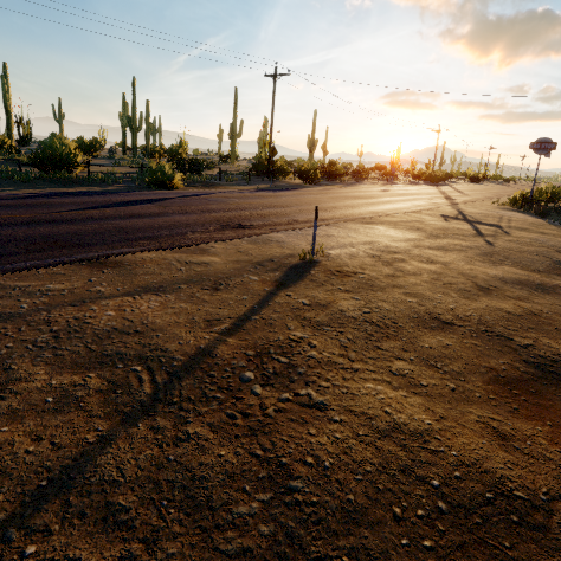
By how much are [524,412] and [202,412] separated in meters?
3.14

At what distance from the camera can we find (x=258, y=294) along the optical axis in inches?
233

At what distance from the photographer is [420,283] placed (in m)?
7.11

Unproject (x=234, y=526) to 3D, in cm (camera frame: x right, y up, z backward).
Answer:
(-26, -145, -239)

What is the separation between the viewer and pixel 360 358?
14.2ft

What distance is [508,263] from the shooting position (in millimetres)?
9503

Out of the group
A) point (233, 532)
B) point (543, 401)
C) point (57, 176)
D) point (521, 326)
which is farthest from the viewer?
point (57, 176)

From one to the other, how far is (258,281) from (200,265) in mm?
1202

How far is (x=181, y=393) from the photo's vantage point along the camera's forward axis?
139 inches

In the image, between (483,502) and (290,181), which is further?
(290,181)

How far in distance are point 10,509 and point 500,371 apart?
15.2 feet

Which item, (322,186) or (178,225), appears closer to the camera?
(178,225)

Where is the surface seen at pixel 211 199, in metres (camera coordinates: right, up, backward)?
(-2.73, 3.31, -15.29)

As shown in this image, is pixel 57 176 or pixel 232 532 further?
pixel 57 176

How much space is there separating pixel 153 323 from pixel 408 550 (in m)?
3.44

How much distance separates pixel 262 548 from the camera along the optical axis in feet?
7.47

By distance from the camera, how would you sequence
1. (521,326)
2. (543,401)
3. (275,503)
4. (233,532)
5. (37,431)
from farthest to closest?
(521,326) → (543,401) → (37,431) → (275,503) → (233,532)

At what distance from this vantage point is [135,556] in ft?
7.23

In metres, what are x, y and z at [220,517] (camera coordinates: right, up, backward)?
(-0.35, -1.42, -2.43)

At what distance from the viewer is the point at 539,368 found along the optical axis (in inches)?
179

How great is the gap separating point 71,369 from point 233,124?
46986mm

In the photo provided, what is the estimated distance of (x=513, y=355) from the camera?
477 centimetres

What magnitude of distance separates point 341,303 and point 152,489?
12.4ft
